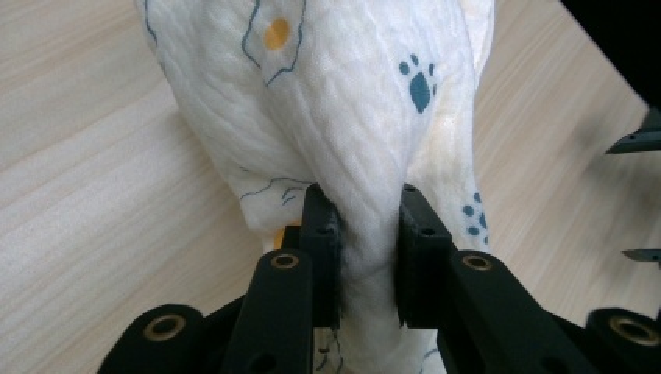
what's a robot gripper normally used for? grabbing and holding things
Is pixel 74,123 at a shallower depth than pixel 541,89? yes
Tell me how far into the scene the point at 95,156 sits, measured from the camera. 0.168 m
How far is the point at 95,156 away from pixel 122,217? 0.034 m
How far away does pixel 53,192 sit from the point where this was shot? 0.159 m
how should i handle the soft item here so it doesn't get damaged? grip it gently and lift slowly so the fabric doesn't snag or tear.
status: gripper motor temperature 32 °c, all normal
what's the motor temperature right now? 32 °c
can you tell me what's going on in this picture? a black gripper is pinching a white cloth with paw prints on it, over a light wood-grain surface.
